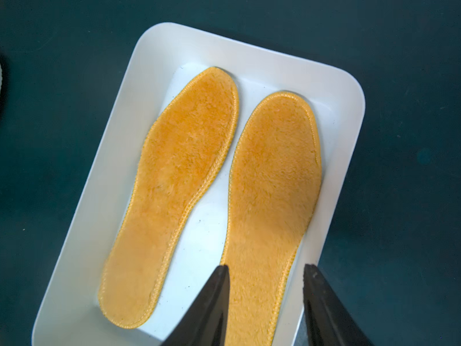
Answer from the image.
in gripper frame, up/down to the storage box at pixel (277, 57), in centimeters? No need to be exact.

9 centimeters up.

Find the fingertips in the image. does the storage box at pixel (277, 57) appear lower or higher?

Higher.

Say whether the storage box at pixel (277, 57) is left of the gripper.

No.

